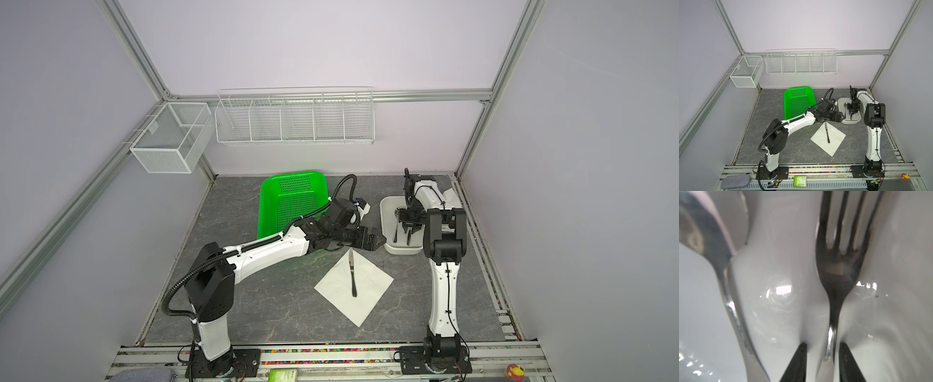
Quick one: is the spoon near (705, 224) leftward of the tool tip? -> yes
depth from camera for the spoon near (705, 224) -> ~2 in
